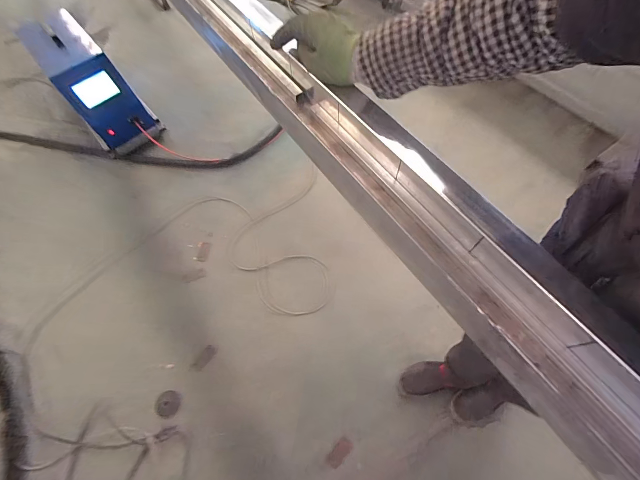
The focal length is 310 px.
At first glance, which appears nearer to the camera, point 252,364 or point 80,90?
point 252,364

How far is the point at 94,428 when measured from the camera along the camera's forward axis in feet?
3.38

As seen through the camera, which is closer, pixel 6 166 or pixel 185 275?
pixel 185 275

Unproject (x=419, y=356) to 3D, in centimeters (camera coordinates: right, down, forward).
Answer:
(35.7, 41.6, 111.6)

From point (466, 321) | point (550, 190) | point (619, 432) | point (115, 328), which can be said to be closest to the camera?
point (619, 432)

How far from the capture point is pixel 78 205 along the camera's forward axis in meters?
1.43

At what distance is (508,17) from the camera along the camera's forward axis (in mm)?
311

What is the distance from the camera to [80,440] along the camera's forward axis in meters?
1.02

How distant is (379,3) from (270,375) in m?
2.04

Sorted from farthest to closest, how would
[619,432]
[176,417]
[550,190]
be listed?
1. [550,190]
2. [176,417]
3. [619,432]

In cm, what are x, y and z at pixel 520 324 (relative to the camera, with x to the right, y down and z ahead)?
(22.8, 9.7, 35.5)

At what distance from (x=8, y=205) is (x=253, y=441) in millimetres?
1535

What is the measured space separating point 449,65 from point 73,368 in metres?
1.45

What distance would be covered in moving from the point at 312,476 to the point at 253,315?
1.848 feet

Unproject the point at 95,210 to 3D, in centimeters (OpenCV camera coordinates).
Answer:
(-102.3, -13.6, 141.7)

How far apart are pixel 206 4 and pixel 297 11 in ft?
5.45

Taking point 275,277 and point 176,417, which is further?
point 275,277

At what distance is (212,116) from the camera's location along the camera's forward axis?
160.0 cm

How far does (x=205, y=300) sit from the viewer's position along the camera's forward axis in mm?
1242

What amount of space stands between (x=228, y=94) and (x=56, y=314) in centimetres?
124.7

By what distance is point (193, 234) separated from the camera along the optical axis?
136.7 cm

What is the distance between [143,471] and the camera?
0.98 metres

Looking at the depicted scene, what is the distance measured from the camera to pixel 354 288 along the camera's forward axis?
1.27 metres
